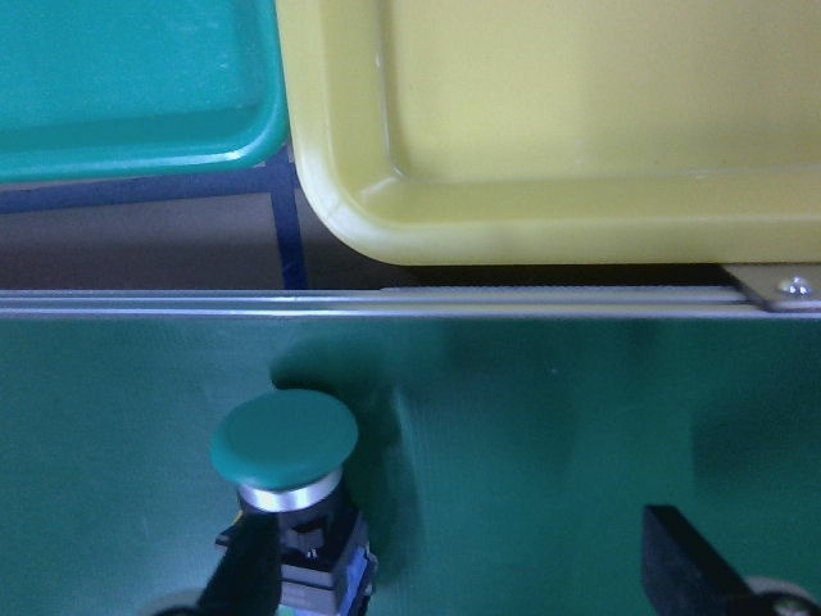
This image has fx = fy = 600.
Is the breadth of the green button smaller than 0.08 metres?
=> yes
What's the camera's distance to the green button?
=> Somewhere near 0.163 metres.
